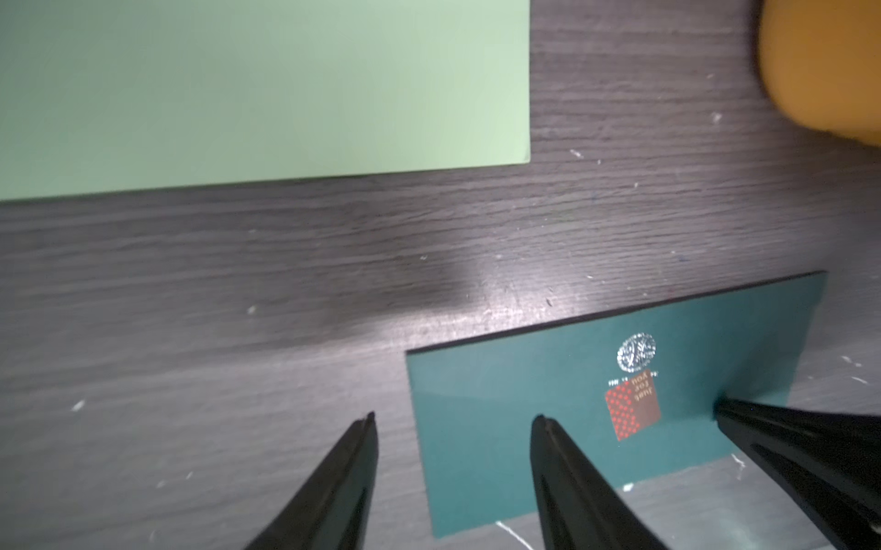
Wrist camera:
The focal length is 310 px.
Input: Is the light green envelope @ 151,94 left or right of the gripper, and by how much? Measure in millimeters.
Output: 83 mm left
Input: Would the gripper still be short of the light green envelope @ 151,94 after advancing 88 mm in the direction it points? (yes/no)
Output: no
